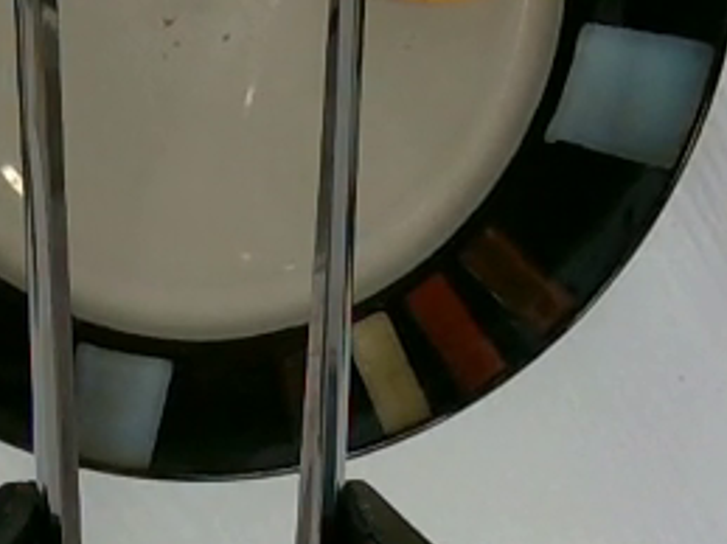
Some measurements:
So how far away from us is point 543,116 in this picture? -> 26.0 centimetres
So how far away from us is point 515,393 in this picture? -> 29.4 centimetres
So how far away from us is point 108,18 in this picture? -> 24.7 centimetres
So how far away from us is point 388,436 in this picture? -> 26.5 centimetres
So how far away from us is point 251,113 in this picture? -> 25.7 centimetres
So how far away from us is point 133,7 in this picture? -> 24.7 centimetres
